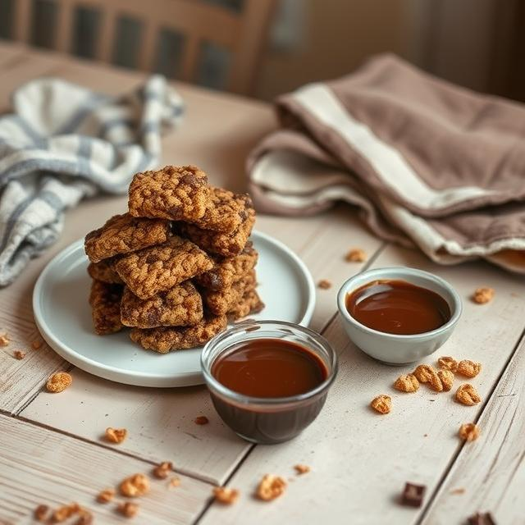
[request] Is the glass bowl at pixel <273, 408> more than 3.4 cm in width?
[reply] yes
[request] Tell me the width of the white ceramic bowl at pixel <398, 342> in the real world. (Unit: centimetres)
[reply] approximately 8.2 cm
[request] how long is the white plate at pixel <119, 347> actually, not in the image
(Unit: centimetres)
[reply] approximately 20.2 cm
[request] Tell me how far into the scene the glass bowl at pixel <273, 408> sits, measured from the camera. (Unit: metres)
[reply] approximately 0.859 m
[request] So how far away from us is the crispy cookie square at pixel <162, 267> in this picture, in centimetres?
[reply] approximately 92.7 cm
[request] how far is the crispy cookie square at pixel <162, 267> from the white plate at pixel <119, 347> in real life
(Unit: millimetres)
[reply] approximately 73 mm
